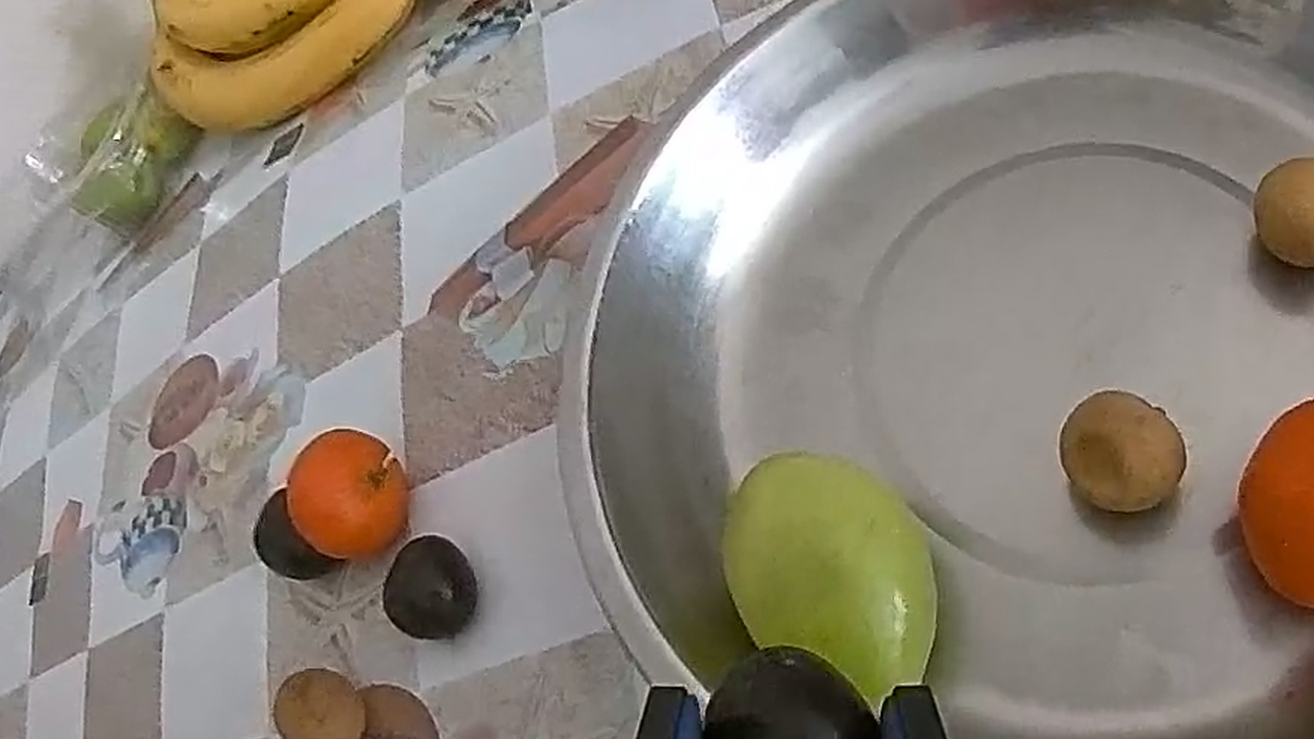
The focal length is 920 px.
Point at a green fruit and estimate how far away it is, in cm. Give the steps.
Position in the image: (828, 568)
Opposite edges: (727, 512), (935, 623)
Apparent size = √((935 − 727)² + (623 − 512)²) = 236 px
True size ≈ 4.5 cm
Distance = focal length × true size / apparent size = 920 × 4.5 / 236 = 17.5 cm
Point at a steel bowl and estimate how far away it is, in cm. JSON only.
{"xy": [953, 203], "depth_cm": 22.3}
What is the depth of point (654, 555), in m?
0.190
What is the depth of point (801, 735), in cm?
11.7
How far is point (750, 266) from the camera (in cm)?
23.3
